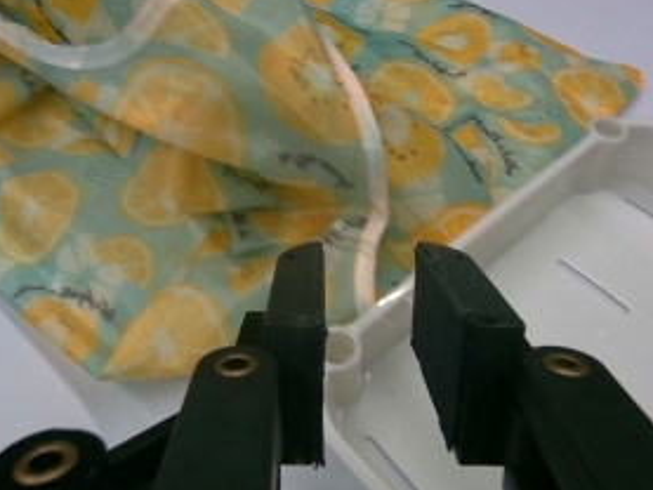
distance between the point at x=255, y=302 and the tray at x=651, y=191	19.9 cm
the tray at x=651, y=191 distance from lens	24.9 cm
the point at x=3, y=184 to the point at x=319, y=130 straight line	18.0 cm
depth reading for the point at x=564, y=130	26.1 cm
